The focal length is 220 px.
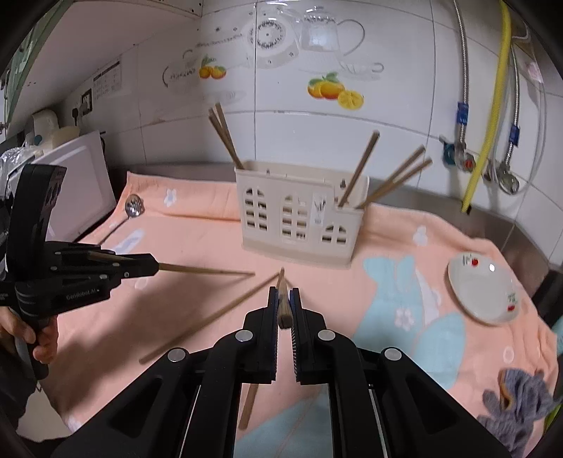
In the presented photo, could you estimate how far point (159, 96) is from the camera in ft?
1.207

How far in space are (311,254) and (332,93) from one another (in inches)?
11.09

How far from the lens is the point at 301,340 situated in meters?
0.075

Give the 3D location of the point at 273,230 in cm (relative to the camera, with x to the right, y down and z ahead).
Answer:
(-1.1, -1.5, 33.5)

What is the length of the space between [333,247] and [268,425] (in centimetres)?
25.7

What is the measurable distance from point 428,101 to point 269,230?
0.371 meters

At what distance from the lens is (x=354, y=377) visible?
0.172 feet

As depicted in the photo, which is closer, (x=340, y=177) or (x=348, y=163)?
(x=340, y=177)

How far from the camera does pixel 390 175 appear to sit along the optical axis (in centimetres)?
36.2

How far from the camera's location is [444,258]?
340 millimetres

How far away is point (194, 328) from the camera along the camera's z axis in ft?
0.798

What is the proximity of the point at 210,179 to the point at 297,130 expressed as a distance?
0.680 feet

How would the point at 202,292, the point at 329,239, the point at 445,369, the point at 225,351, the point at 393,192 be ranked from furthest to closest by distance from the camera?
the point at 393,192 > the point at 329,239 > the point at 202,292 > the point at 445,369 > the point at 225,351

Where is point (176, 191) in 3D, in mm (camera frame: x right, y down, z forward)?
(-245, -113, 461)

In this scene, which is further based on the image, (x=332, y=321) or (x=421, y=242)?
(x=421, y=242)

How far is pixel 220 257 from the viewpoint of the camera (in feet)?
1.175

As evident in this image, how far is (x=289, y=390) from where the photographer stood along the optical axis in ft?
0.611
